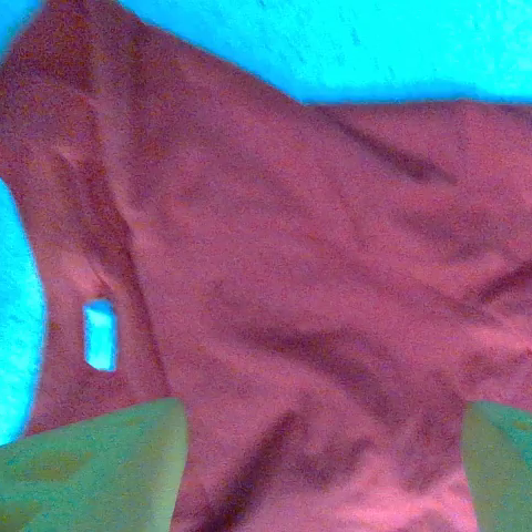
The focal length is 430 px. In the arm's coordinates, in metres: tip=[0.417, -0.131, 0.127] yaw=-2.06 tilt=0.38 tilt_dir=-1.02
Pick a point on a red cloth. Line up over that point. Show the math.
Red cloth: pixel (333, 274)
Spot straight below the gripper: (277, 303)
Error right in the image ≈ 0.027 m
Error up in the image ≈ 0.013 m
Image right, in the arm's axes = (cos(yaw), sin(yaw)) = (cos(-2.06), sin(-2.06)) = (-0.470, -0.883)
Image up, in the arm's axes = (-sin(yaw), cos(yaw)) = (0.883, -0.470)
Move = error right × image right + error up × image up = 0.027 × (-0.470, -0.883) + 0.013 × (0.883, -0.470) = (-0.001, -0.030) m
Goal = tip + move = (0.417, -0.131) + (-0.001, -0.030) = (0.416, -0.161) m
Length of the move = √((-0.001)² + (-0.030)²) = 0.030 m
Lined up before the move (within 0.02 m)? 0.030 ≥ 0.02, so no
